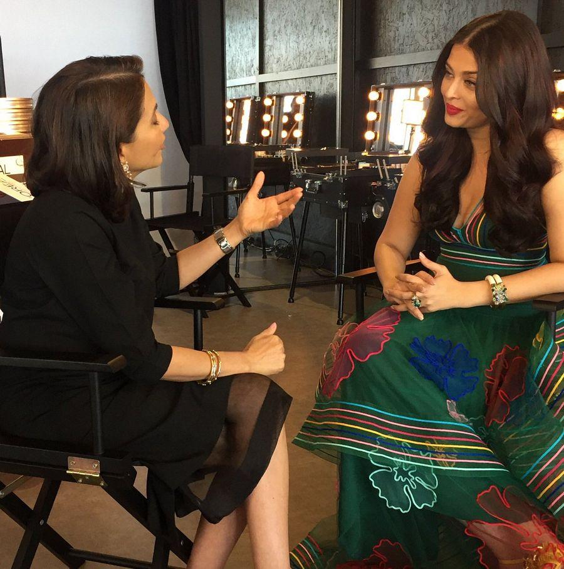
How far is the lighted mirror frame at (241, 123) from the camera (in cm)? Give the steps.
Endpoints: (243, 97), (243, 144)
True span ≈ 38.2 cm
Apparent span = 144 - 97 = 47 px
Focal length ≈ 730 px
Distance = focal length · true span / apparent span = 730 · 38.2 / 47 = 593.3 cm
